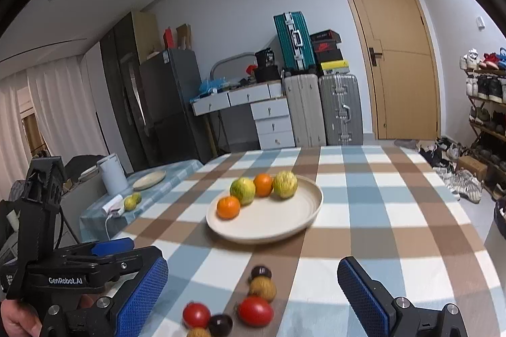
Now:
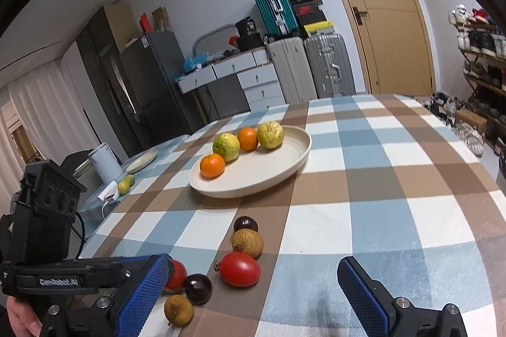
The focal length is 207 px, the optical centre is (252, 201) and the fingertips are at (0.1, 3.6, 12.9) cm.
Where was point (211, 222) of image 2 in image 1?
[226, 263]
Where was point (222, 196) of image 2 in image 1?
[237, 240]
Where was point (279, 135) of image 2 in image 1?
[293, 186]
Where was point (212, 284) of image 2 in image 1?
[232, 323]
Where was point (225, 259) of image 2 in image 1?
[244, 302]
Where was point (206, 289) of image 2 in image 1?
[228, 327]
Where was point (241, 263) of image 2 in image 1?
[257, 306]
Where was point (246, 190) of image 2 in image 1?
[261, 239]
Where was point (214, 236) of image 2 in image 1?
[230, 278]
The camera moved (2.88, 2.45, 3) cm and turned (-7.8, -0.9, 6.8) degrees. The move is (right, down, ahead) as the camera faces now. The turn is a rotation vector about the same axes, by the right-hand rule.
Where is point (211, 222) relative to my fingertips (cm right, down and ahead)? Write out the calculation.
Same point in image 1: (226, 263)
Lens distortion: small
With the camera's turn undone = (226, 263) rotated by (7.8, 0.9, -6.8) degrees = (236, 236)
Parallax in x = 236 - 211 = 25 px
Pixels from centre = 236 - 252 = -16 px
Depth = (focal length × move right - pixels from centre × move ahead) / parallax = (207 × 2.88 - (-16) × 3) / 25 = (596.16 - (-48)) / 25 = 644.16 / 25 = 25.8 cm
Right of the camera = (x - centre x) × depth / focal length = (211 - 252) × 25.8 / 207 = -5.1 cm
Down from the camera = (y - centre y) × depth / focal length = (222 - 201) × 25.8 / 207 = 2.6 cm
Offset = (right, down, depth) - fingertips = (-5.1, 2.6, 25.8) - (0.1, 3.6, 12.9) = (-5.2, -1.0, 12.9) cm
Between the fingers? no
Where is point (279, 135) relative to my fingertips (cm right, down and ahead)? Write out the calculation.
Same point in image 1: (293, 186)
Lens distortion: too large to triangulate
Depth by eye ≈ 33.0 cm
Right of the camera ≈ 4.5 cm
Down from the camera ≈ -10.9 cm
Offset = (right, down, depth) - fingertips = (4.5, -10.9, 33.0) - (0.1, 3.6, 12.9) = (4.4, -14.5, 20.1) cm
Between the fingers? no
